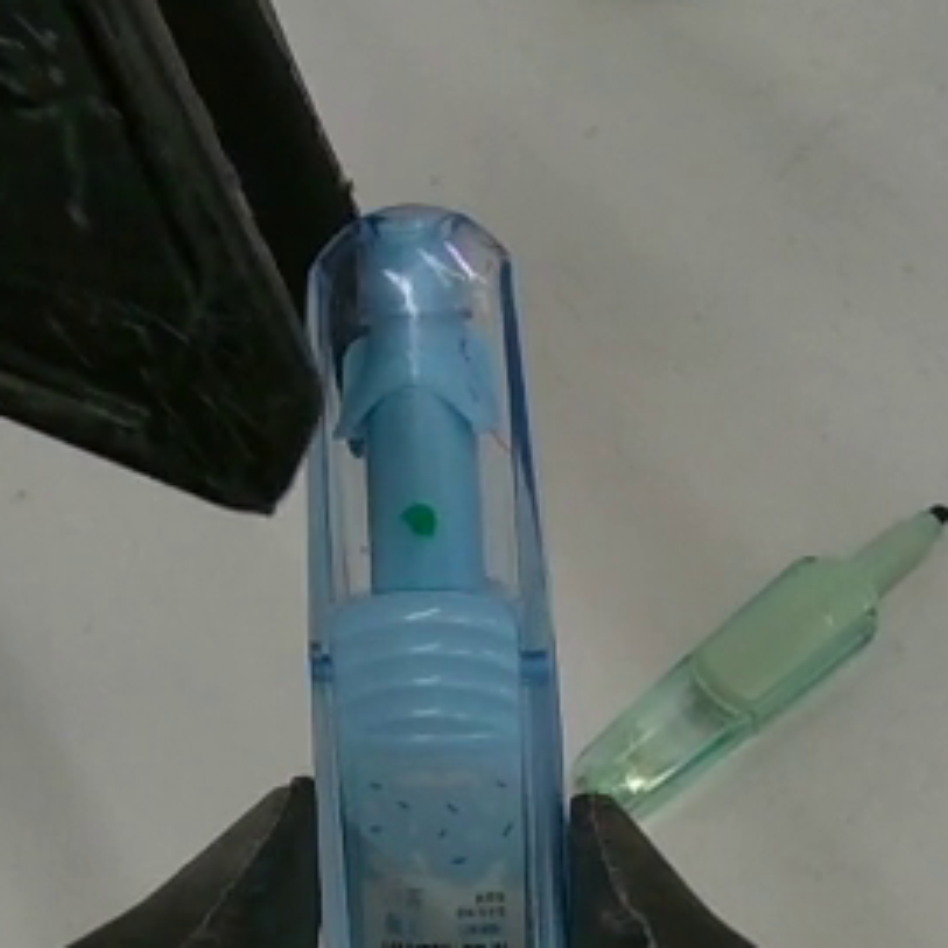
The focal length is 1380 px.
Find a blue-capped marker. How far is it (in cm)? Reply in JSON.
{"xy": [425, 585], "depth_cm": 13.7}
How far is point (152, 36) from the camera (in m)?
0.10
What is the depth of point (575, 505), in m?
0.37
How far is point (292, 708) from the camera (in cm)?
36.4
